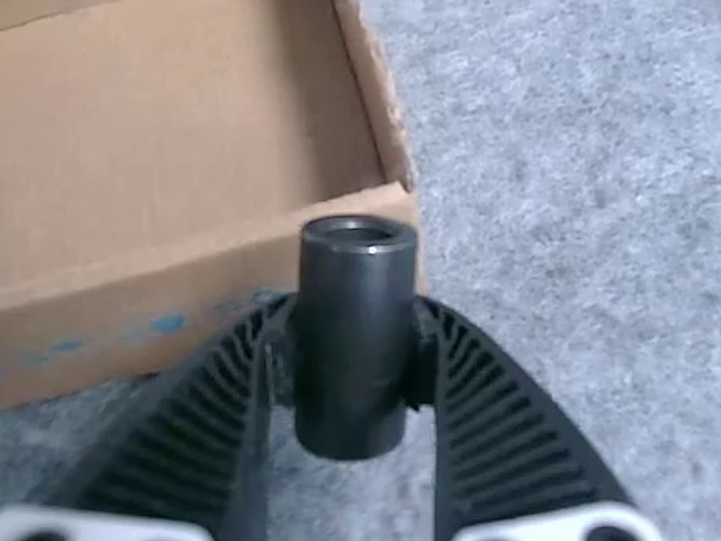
1. What length does the sleeve have? Report lengths in meters.
0.04 metres.
2. What's the grasp width for the sleeve? Report lengths in meters.
0.02 metres.
3. Please report the distance between the lens and the sleeve. Report lengths in meters.
0.11 metres.
